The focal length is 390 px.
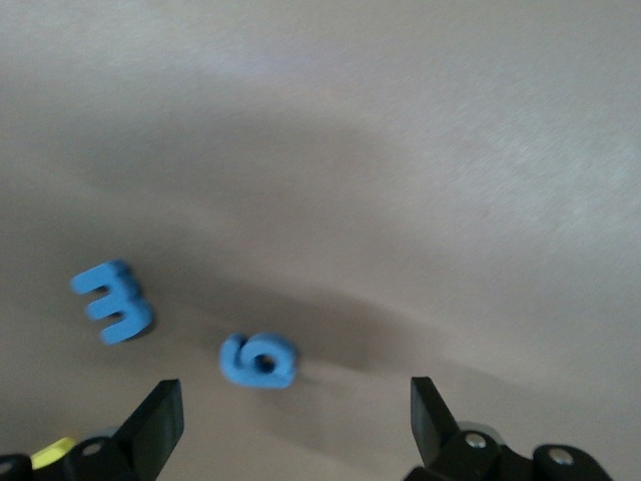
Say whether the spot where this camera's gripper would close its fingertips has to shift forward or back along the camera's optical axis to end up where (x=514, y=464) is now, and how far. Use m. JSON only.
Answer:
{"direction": "back", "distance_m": 0.063}

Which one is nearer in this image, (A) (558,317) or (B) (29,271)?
(A) (558,317)

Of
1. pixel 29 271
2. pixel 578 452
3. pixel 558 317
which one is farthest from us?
pixel 29 271

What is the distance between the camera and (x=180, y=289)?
180 mm

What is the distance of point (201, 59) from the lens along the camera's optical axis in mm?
157

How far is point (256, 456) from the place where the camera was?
0.645 ft

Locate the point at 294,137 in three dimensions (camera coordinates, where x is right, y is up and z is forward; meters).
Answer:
(-0.011, 0.043, 0.160)

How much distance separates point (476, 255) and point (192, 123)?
0.132 metres

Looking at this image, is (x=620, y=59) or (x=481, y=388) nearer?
(x=620, y=59)

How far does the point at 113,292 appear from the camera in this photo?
0.578ft

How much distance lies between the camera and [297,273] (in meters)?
0.173

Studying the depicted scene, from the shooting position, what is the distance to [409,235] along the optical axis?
0.164 meters

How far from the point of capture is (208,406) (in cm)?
19.3

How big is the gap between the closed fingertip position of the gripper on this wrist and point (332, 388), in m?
0.027

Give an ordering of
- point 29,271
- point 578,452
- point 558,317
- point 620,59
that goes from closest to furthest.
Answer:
point 578,452 → point 620,59 → point 558,317 → point 29,271

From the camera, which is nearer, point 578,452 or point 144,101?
point 578,452

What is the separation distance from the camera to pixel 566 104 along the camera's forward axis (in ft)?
0.481

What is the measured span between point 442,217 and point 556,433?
11.5 centimetres

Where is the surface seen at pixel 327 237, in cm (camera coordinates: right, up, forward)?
(0.2, 0.2, 16.8)

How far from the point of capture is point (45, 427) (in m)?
0.207

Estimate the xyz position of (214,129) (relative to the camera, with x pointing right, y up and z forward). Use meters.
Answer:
(-0.045, 0.047, 0.163)

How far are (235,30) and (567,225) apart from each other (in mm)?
155

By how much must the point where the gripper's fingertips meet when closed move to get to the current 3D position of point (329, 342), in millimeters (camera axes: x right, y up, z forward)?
(14, 14, 14)

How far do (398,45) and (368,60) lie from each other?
0.49 inches

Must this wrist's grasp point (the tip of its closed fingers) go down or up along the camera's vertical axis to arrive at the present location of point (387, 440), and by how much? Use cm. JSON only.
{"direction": "down", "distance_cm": 3.6}

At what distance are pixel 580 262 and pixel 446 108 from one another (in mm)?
84

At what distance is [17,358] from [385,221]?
0.656ft
